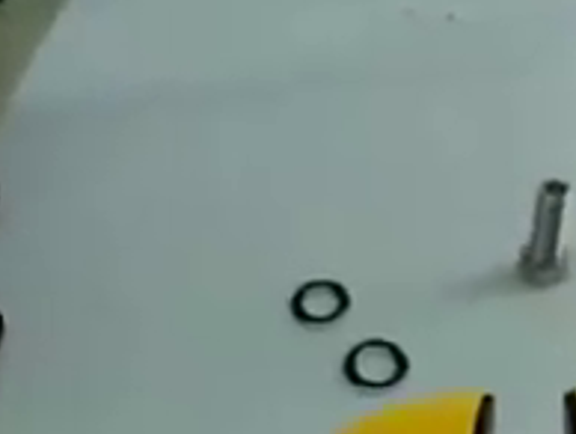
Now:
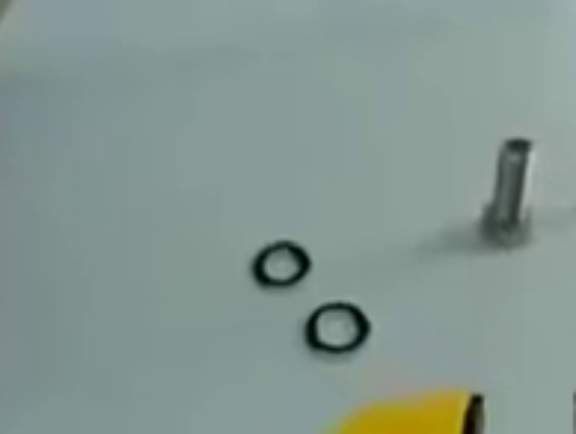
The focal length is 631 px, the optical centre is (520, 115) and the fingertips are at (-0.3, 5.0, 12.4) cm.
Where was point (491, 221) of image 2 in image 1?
[528, 261]
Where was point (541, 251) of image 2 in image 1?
out of view
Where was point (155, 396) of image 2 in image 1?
[191, 427]
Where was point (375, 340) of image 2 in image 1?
[413, 376]
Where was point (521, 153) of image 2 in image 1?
[557, 194]
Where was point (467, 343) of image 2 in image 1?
[504, 380]
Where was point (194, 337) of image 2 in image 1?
[231, 370]
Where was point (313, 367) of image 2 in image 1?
[351, 401]
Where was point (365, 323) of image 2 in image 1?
[403, 360]
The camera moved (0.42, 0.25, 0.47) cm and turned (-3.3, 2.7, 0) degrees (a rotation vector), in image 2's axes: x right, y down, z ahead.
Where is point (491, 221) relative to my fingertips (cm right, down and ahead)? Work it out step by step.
In image 1: (528, 261)
Lens distortion: small
Without the rotation = (528, 261) rotated by (3.3, -2.7, 0) degrees = (498, 223)
Disparity in x = 498 - 491 = 7 px, too small to triangulate
Depth ≈ 38.4 cm
Right of the camera = (x - centre x) · depth / focal length = (491 - 520) · 38.4 / 631 = -1.8 cm
Down from the camera = (y - centre y) · depth / focal length = (221 - 115) · 38.4 / 631 = 6.5 cm
Offset = (right, down, depth) - fingertips = (-1.8, 6.5, 38.4) - (-0.3, 5.0, 12.4) = (-1.5, 1.5, 26.0) cm
Between the fingers? no
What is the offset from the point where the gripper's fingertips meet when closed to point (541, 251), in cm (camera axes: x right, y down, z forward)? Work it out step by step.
In image 1: out of view, so can't triangulate
Depth ≈ 37.7 cm
Right of the camera = (x - centre x) · depth / focal length = (541 - 520) · 37.7 / 631 = 1.3 cm
Down from the camera = (y - centre y) · depth / focal length = (251 - 115) · 37.7 / 631 = 8.1 cm
Offset = (right, down, depth) - fingertips = (1.3, 8.1, 37.7) - (-0.3, 5.0, 12.4) = (1.6, 3.1, 25.3) cm
Between the fingers? no
